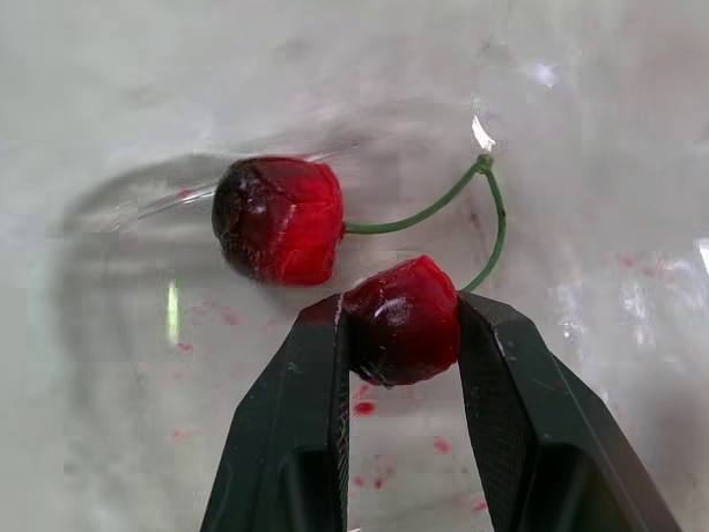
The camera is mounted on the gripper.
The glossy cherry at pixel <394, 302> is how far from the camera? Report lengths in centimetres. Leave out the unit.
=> 9.1
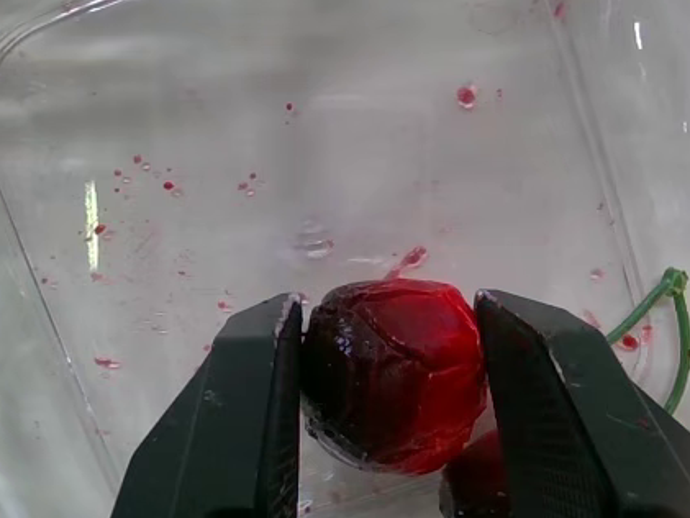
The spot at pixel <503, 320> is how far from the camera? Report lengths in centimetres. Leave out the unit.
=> 8.8
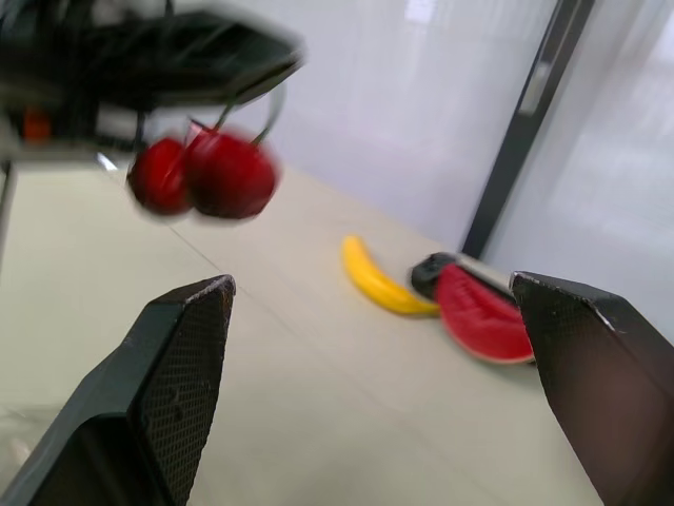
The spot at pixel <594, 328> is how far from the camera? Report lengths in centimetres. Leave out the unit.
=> 7.0
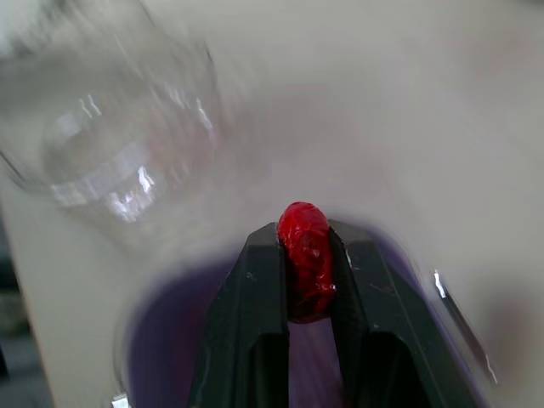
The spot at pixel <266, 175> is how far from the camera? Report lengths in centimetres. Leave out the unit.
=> 27.0
